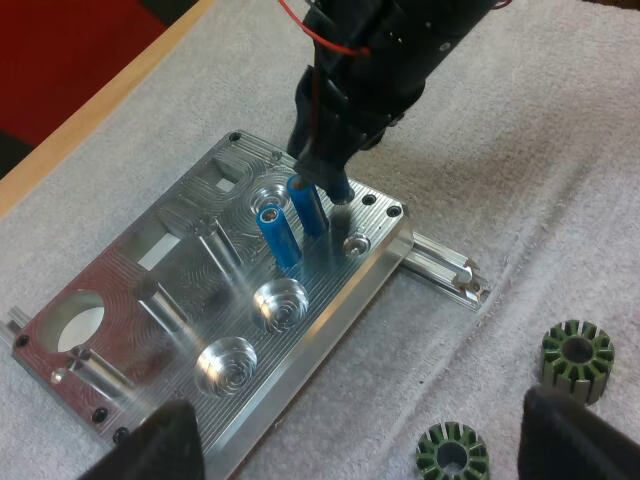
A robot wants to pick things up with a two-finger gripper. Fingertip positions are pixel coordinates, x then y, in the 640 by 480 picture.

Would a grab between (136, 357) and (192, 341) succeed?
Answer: No

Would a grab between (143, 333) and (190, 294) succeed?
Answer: Yes

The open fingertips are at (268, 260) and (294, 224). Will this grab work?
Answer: Yes

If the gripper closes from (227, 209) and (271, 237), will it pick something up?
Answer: No

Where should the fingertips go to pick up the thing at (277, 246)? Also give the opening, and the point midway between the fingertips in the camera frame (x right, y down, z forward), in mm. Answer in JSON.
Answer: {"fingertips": [[250, 241], [313, 243]], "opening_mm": 45, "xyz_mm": [-34, -6, 409]}

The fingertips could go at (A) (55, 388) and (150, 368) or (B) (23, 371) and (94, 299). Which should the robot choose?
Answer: A

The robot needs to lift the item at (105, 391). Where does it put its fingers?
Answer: [[80, 401], [124, 353]]

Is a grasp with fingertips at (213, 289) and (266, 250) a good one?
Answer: No

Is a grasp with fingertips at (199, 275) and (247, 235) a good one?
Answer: Yes

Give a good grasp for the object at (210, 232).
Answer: [[199, 268], [247, 239]]

